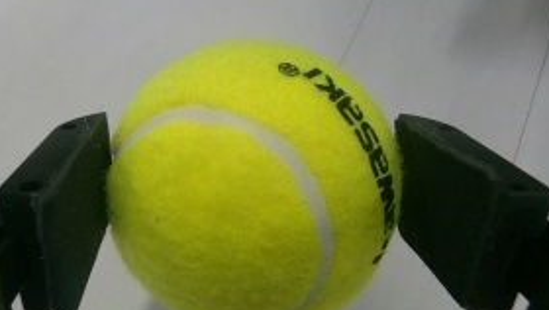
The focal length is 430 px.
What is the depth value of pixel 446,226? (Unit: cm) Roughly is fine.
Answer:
roughly 9 cm
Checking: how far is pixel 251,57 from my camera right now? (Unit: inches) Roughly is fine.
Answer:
roughly 4 in
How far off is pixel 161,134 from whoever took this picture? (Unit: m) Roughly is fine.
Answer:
roughly 0.09 m
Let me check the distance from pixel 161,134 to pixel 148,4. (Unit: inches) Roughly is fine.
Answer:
roughly 6 in
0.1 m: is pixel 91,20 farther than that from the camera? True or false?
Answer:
true
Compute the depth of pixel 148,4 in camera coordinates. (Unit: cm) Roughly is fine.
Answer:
roughly 21 cm
